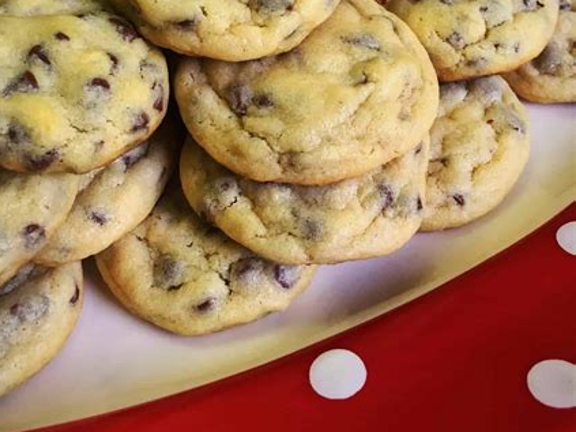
Please tell me how long the chocolate chip cookie at x=316, y=101 is. 72 millimeters.
